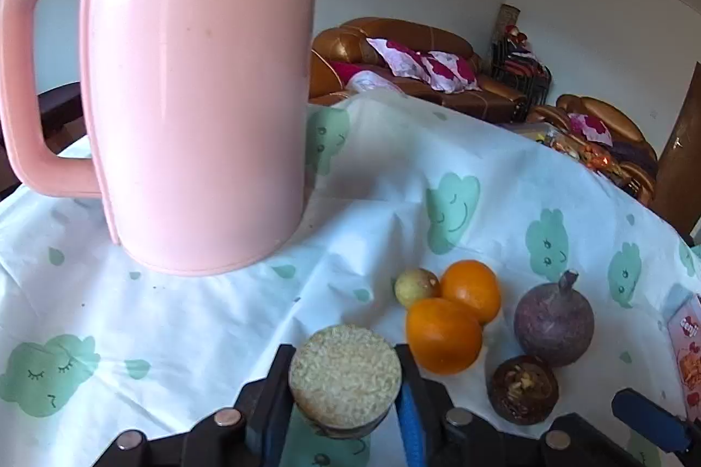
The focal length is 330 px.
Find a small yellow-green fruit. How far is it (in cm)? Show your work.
Location: (416, 286)
Edge pixels: (395, 294), (436, 276)
Span in pixels = √((436 - 395)² + (294 - 276)²) = 45 px
Actual span ≈ 2.4 cm
Depth = focal length · actual span / span in pixels = 330 · 2.4 / 45 = 17.6 cm
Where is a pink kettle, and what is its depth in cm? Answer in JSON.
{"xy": [189, 84], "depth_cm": 11.6}
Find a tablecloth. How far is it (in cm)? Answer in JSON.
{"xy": [80, 323], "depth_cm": 14.2}
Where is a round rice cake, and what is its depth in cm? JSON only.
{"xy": [345, 375], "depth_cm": 9.6}
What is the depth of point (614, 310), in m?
0.211
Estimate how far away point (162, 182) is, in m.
0.145
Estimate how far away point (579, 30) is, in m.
2.450
